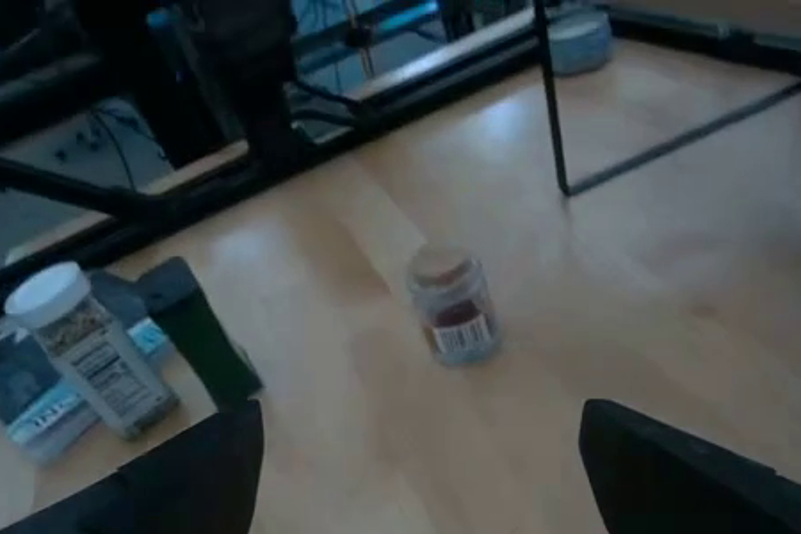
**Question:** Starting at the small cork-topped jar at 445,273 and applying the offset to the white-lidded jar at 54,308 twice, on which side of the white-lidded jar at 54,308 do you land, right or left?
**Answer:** Left.

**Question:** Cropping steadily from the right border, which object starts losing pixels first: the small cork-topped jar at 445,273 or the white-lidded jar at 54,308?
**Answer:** The small cork-topped jar.

